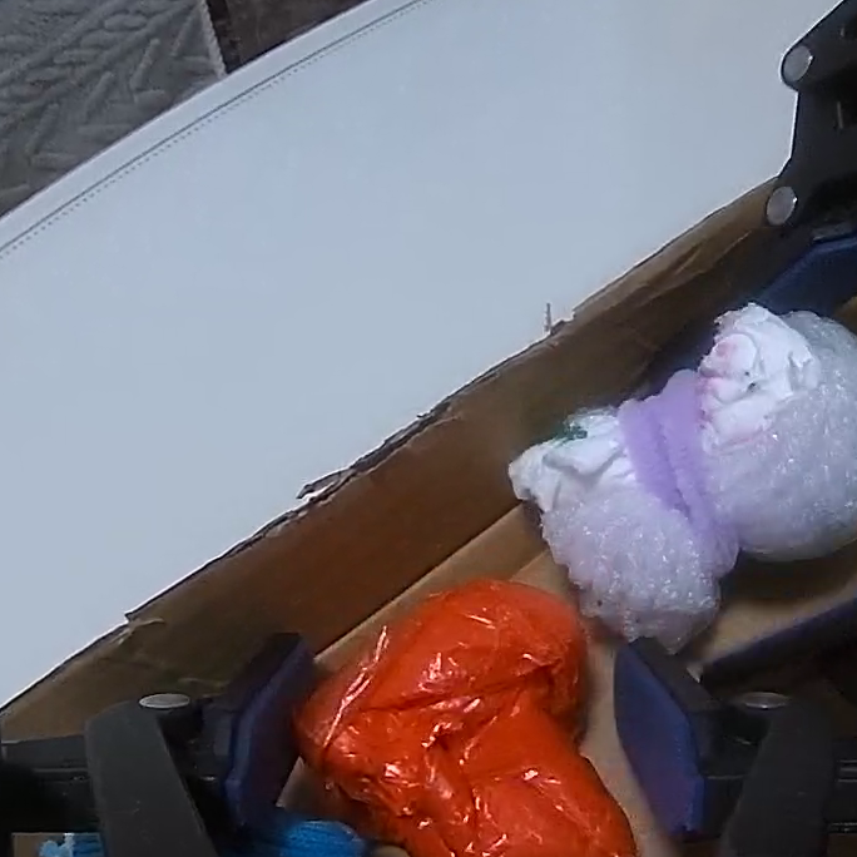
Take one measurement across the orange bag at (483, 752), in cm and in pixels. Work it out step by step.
Real span ≈ 3.9 cm
Edges: (335, 789), (577, 729)
Span in the image = √((577 - 335)² + (789 - 729)²) = 249 px
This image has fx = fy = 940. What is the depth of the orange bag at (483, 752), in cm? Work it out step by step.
Distance from the camera = focal length × real span / span in the image = 940 × 3.9 / 249 = 14.7 cm
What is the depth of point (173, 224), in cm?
27.2
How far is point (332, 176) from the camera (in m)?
0.28
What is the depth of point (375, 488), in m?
0.15
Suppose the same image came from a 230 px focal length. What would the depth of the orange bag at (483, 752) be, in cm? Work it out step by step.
Distance from the camera = focal length × real span / span in the image = 230 × 3.9 / 249 = 3.6 cm
